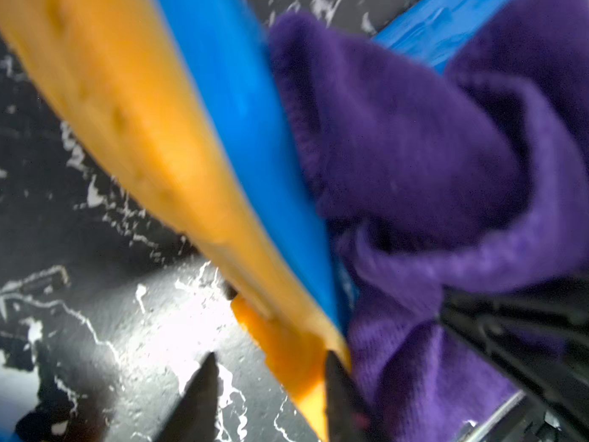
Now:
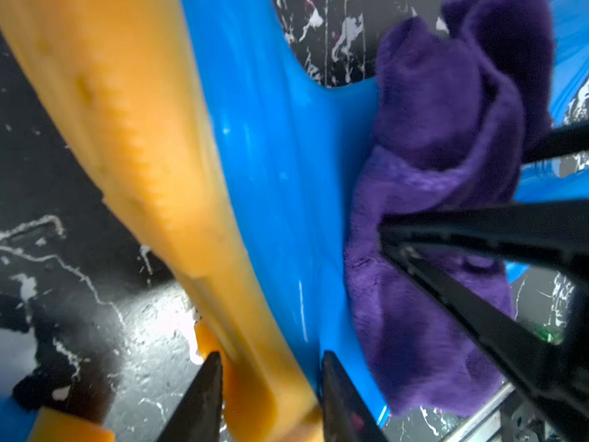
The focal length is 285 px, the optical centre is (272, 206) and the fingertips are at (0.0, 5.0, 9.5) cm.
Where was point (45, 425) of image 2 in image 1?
out of view
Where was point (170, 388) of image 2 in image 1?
[160, 422]
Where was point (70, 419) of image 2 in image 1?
out of view
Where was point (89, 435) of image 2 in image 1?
out of view
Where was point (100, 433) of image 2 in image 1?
out of view
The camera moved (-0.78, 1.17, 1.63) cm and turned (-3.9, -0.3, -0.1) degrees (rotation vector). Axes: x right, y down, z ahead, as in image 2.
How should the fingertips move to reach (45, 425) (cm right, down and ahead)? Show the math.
Same point in image 1: out of view, so can't triangulate
Depth ≈ 9.4 cm
Right of the camera ≈ -7.5 cm
Down from the camera ≈ 6.8 cm
Offset = (right, down, depth) - fingertips = (-7.5, 6.8, 9.4) - (0.0, 5.0, 9.5) = (-7.5, 1.8, -0.1) cm
Between the fingers? no
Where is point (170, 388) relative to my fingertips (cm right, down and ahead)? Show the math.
Same point in image 1: (160, 422)
Lens distortion: small
Without the rotation = (160, 422) rotated by (3.9, 0.3, 0.1) degrees = (167, 392)
Disparity in y = 392 - 388 = 4 px, too small to triangulate
Depth ≈ 13.1 cm
Right of the camera ≈ -4.7 cm
Down from the camera ≈ 7.9 cm
Offset = (right, down, depth) - fingertips = (-4.7, 7.9, 13.1) - (0.0, 5.0, 9.5) = (-4.7, 2.9, 3.6) cm
Between the fingers? no
